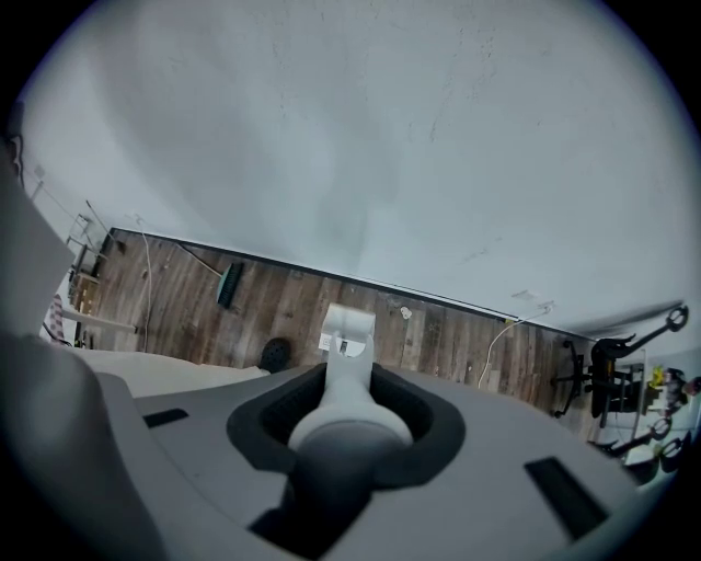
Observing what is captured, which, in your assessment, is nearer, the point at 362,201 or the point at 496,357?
the point at 362,201

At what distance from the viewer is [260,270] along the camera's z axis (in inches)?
34.42

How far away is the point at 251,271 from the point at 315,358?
0.603m

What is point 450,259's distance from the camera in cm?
46.1

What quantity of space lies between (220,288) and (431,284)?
3.564 feet

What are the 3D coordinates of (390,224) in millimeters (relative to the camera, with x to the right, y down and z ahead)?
(105, -147, 397)

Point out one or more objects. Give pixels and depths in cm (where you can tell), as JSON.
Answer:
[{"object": "long upright handle", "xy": [202, 262], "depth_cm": 87.5}, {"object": "dustpan", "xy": [347, 328]}, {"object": "wooden floor", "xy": [461, 328], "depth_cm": 79.5}]

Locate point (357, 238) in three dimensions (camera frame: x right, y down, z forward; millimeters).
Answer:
(26, -133, 489)

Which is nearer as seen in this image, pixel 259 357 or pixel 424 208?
pixel 424 208

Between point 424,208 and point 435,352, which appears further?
point 435,352

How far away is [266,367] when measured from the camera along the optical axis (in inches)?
27.06

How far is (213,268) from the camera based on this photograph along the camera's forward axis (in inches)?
34.13

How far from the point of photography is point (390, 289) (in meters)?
0.802

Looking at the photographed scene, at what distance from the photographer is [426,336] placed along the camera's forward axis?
78.4 centimetres

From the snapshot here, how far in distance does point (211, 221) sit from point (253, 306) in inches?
18.32

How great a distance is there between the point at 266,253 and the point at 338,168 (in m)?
0.610

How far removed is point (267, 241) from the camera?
0.638 m

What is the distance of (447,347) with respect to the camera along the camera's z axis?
76.6 centimetres
